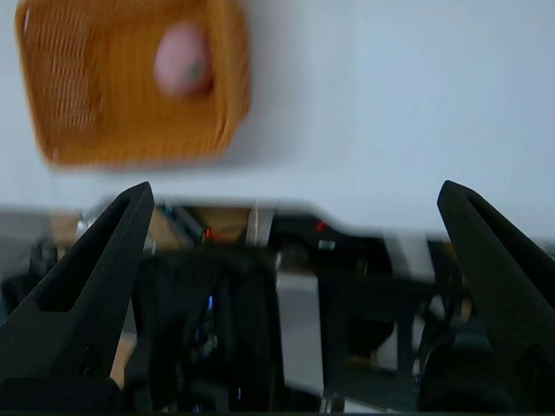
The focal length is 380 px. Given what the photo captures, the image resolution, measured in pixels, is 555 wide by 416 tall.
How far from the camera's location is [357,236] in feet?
1.283

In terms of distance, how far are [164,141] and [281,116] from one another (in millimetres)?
126

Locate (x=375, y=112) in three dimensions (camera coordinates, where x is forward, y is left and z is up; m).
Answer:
(0.359, -0.092, 0.090)

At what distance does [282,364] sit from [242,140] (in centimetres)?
26.9

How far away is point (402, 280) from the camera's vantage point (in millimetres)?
370

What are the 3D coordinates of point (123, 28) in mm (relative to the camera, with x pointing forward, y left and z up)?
(466, 195, 226)

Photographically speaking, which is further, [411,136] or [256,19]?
[256,19]

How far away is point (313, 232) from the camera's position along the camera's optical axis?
415 millimetres

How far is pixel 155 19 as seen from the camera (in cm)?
44.5

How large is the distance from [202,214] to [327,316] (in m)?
0.199

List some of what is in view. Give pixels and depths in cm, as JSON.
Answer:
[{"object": "peach", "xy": [182, 60], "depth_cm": 38.2}, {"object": "basket", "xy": [132, 81], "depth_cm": 48.0}]

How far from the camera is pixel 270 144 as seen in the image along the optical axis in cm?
41.3

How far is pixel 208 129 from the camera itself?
14.38 inches

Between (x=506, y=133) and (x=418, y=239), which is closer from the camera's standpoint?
(x=506, y=133)

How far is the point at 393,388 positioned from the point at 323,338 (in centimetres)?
8.5

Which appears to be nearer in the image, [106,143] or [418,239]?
[418,239]

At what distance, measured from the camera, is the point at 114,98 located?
0.496 m

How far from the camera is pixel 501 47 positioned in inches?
12.13
